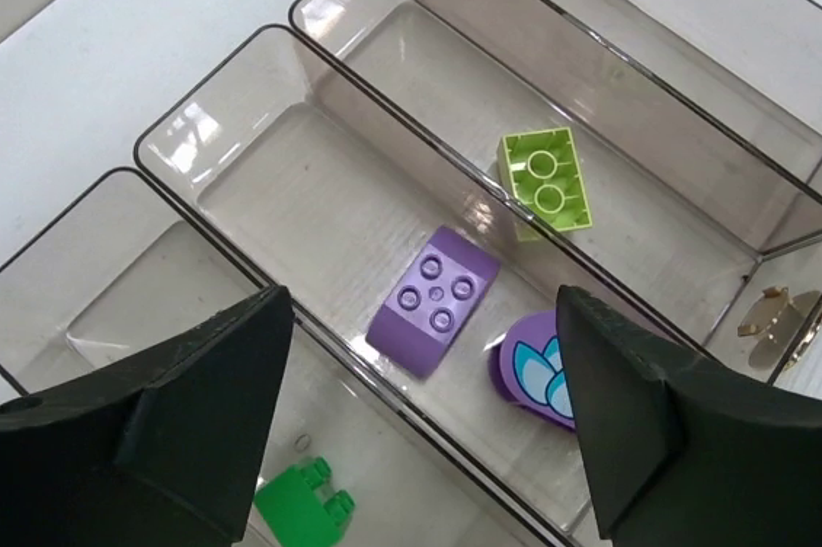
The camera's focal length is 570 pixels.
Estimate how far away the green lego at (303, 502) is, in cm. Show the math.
Actual size: about 3.1 cm
Endpoints: (282, 471), (332, 546)
Apparent size = sqrt((332 - 282)^2 + (546 - 471)^2) = 90 px
Distance from the camera = focal length * actual size / apparent size = 570 * 3.1 / 90 = 19.6 cm
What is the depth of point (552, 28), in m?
0.243
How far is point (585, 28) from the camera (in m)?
0.230
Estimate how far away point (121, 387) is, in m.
0.083
